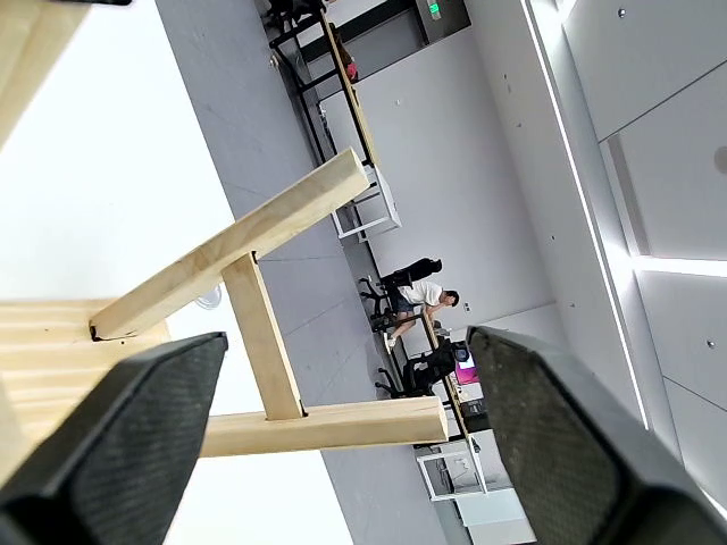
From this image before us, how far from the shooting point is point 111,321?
0.232m

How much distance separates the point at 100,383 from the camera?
0.062 meters

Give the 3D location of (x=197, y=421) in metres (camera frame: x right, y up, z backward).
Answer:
(-0.039, -0.029, -0.084)

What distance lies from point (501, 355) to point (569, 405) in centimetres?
2.1

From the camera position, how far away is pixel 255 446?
0.195 meters

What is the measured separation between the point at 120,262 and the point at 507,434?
30.2 cm

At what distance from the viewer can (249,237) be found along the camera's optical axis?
0.619 ft

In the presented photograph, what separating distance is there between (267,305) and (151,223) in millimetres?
197

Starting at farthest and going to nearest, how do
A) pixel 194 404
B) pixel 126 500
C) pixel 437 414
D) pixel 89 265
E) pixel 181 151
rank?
1. pixel 181 151
2. pixel 89 265
3. pixel 437 414
4. pixel 194 404
5. pixel 126 500

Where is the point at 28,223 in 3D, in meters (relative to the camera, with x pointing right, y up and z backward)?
(-0.213, 0.052, -0.222)

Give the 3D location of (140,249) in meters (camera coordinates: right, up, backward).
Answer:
(-0.187, 0.047, -0.298)

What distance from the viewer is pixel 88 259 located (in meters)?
0.250

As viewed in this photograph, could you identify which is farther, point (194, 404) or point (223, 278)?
point (223, 278)

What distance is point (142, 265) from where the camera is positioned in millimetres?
294

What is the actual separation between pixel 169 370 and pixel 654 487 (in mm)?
84

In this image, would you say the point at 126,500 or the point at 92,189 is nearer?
the point at 126,500

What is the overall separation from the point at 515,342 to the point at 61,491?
0.083 m

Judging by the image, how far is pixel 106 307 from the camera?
25.0 cm

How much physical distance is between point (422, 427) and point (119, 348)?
22.1 centimetres

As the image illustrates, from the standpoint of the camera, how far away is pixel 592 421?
5.8 cm

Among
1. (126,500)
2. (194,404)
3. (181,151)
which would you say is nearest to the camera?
(126,500)

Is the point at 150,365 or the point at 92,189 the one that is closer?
the point at 150,365

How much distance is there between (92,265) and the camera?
0.252 metres
